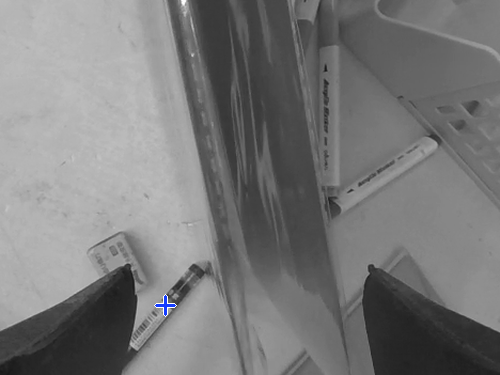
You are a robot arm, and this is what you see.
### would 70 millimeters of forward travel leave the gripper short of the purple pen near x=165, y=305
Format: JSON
{"answer": false}

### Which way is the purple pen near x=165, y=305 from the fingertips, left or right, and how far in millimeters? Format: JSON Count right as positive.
{"right_mm": -49}

